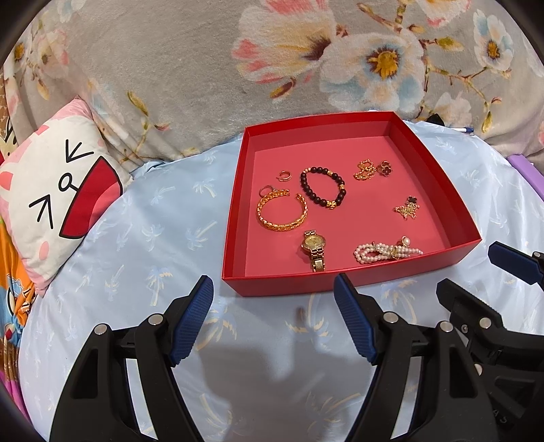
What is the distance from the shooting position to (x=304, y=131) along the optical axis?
0.302 m

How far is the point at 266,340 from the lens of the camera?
0.157 m

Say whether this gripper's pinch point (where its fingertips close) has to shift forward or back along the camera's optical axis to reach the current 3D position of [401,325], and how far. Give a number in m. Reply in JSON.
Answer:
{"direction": "back", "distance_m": 0.067}

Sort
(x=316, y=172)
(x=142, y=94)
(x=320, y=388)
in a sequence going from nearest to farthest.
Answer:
(x=320, y=388) → (x=316, y=172) → (x=142, y=94)

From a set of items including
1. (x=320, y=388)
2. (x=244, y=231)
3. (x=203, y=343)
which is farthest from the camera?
(x=244, y=231)

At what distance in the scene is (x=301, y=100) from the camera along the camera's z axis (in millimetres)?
344

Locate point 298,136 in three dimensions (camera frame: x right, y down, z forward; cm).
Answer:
(4.1, -13.3, 31.0)

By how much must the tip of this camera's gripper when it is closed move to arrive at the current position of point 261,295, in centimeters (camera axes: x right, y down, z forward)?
(-0.9, 3.4, 5.3)

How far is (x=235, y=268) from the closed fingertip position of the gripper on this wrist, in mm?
62

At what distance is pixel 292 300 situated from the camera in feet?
0.587

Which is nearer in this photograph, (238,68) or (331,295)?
(331,295)

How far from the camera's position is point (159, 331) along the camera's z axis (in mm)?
64

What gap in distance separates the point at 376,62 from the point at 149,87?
0.422 m

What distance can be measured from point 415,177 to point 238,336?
0.287 m

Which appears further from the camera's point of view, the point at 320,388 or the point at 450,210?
the point at 450,210

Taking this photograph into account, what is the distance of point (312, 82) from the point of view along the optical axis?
1.015ft

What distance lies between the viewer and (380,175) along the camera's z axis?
249 millimetres

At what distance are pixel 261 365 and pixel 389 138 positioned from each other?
0.359 meters

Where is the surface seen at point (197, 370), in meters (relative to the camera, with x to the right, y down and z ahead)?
(-0.066, 0.132, 0.141)

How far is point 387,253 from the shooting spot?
0.175 meters

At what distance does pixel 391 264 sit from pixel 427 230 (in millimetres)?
106

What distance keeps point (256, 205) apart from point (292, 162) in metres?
0.089

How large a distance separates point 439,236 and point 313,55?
0.329 metres

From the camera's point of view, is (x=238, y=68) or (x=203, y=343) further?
(x=238, y=68)

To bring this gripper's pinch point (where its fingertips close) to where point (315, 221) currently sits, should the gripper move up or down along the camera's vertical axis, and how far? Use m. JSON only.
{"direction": "up", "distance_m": 0.034}

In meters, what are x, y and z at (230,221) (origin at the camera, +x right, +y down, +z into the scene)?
(-0.039, 0.000, 0.191)

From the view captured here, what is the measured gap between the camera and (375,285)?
170 mm
